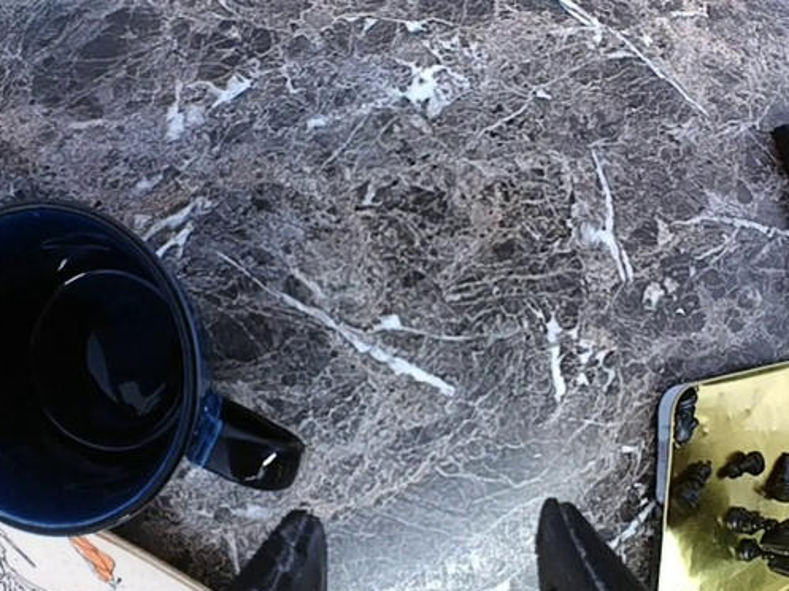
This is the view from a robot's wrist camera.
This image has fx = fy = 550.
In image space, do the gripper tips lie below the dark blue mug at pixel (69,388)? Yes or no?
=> Yes.
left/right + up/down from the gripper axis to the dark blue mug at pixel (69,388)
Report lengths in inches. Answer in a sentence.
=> The sideways and vertical offset from the gripper's axis to the dark blue mug at pixel (69,388) is 5.6 inches left and 1.5 inches down.
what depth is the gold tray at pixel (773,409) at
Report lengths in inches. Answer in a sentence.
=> The gold tray at pixel (773,409) sits 11.4 inches from the camera.
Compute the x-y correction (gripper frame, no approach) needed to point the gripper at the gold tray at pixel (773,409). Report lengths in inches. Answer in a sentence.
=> The in-plane displacement from the gripper axis to the gold tray at pixel (773,409) amounts to 8.9 inches right and 5.1 inches down.
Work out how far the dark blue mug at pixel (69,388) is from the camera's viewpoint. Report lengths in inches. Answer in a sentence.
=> The estimated depth of the dark blue mug from the camera is 7.1 inches.
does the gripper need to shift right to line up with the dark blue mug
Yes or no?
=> No.
